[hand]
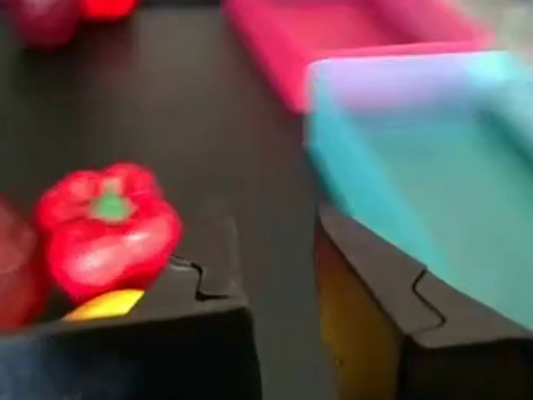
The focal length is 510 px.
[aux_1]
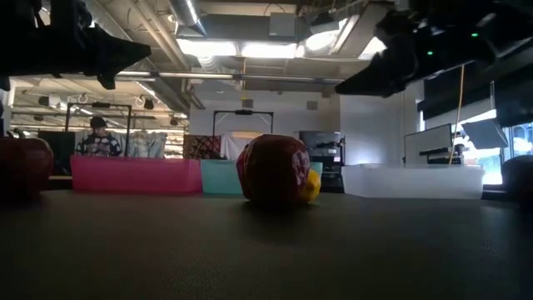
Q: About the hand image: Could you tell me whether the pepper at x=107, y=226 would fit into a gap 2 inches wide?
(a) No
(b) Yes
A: a
